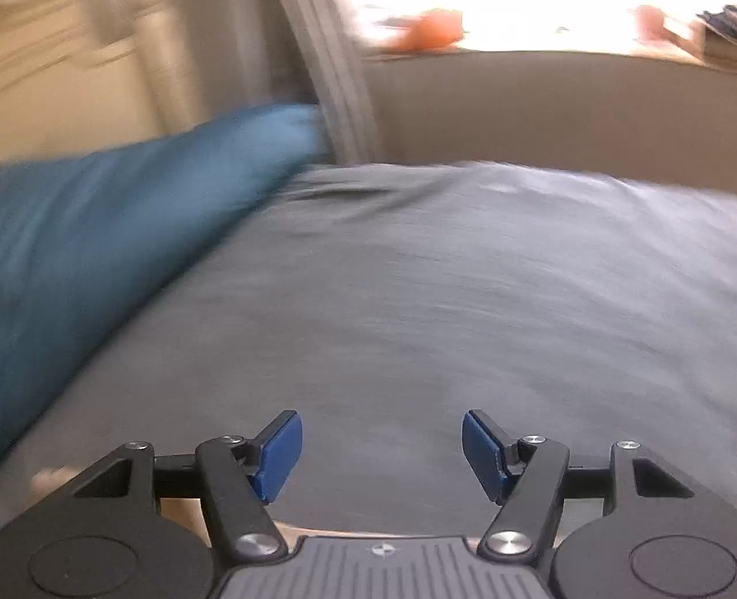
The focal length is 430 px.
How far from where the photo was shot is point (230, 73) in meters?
1.085

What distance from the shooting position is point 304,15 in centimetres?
99.0

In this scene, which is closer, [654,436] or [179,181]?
[654,436]

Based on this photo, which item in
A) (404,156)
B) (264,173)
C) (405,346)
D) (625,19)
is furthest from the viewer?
(404,156)

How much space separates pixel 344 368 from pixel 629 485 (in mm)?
277

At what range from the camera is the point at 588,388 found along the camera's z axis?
259 millimetres

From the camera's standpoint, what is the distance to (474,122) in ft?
3.798

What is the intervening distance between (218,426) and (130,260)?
279mm

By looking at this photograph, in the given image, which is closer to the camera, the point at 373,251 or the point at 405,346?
the point at 405,346

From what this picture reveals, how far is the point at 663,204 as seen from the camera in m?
0.415

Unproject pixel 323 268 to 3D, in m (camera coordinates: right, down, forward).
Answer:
(-0.048, -0.033, 0.457)

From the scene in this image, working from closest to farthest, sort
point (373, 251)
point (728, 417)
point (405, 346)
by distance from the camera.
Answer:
point (728, 417), point (405, 346), point (373, 251)

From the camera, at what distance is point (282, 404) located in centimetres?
31.7

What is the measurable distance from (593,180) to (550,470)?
52.2 cm

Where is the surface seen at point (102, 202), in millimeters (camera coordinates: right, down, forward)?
(-353, -131, 486)

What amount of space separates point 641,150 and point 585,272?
2.875ft

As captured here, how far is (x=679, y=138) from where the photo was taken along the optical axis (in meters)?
0.855

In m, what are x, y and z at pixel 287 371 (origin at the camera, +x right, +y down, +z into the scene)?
(-0.066, 0.058, 0.346)

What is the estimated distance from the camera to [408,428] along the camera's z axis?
0.273 meters

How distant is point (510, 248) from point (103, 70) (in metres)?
1.018

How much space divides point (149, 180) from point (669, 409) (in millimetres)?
629

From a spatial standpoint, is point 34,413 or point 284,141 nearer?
point 34,413

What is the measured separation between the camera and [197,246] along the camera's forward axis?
0.564 metres
